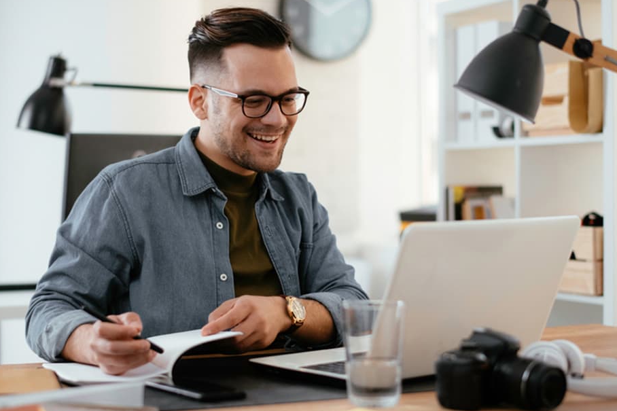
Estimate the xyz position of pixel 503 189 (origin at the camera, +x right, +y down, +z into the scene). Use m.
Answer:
(0.64, -0.05, 2.97)

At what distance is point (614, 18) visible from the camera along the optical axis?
2.28 m

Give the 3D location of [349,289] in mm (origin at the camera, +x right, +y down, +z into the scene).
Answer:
(81, 166, 1756)

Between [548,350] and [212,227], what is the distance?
2.32 feet

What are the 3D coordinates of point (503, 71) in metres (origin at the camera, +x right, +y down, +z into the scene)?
(0.28, -0.19, 1.29)

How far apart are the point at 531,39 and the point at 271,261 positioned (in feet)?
2.19

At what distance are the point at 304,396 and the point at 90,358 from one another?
0.34 m

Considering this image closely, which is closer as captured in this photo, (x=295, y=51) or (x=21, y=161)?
(x=21, y=161)

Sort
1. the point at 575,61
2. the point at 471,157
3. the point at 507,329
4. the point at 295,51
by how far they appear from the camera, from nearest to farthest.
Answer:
1. the point at 507,329
2. the point at 575,61
3. the point at 471,157
4. the point at 295,51

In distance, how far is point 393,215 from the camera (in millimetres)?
5344

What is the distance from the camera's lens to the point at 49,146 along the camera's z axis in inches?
151

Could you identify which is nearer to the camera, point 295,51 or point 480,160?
point 480,160

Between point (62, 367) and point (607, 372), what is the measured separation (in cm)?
77

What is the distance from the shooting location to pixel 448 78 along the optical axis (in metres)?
2.92

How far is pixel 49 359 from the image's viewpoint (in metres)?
1.38

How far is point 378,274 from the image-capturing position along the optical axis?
432 cm

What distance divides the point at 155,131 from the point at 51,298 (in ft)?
7.78

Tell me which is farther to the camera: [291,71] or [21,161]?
[21,161]

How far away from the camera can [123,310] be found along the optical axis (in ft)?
5.37

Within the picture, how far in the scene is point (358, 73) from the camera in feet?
16.8

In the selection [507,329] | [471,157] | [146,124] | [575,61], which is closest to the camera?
[507,329]

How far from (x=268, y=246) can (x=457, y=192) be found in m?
1.27

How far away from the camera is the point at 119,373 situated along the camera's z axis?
47.5 inches
